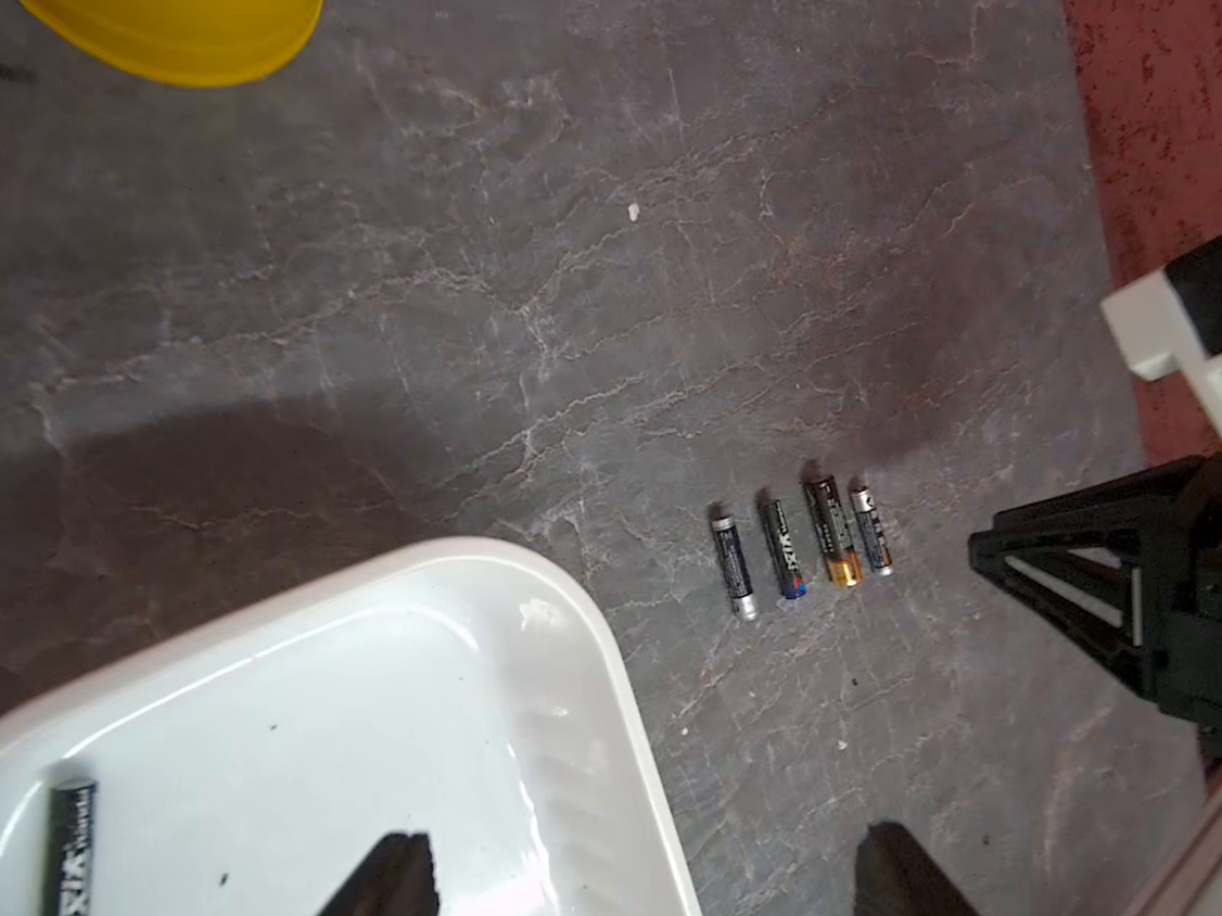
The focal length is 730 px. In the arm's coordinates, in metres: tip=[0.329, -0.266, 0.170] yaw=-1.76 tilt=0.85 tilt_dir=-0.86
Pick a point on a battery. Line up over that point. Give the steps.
Battery: at (67, 857)
Where the gripper would land: (347, 700)
Error right in the image ≈ -0.064 m
Error up in the image ≈ -0.027 m
Image right, in the arm's axes = (cos(yaw), sin(yaw)) = (cos(-1.76), sin(-1.76)) = (-0.188, -0.982)
Image up, in the arm's axes = (-sin(yaw), cos(yaw)) = (0.982, -0.188)
Move = error right × image right + error up × image up = -0.064 × (-0.188, -0.982) + (-0.027) × (0.982, -0.188) = (-0.014, 0.068) m
Target = tip + move = (0.329, -0.266) + (-0.014, 0.068) = (0.315, -0.198) m
Length of the move = √((-0.014)² + 0.068²) = 0.069 m
Already lined up (within 0.02 m)? 0.069 ≥ 0.02, so no
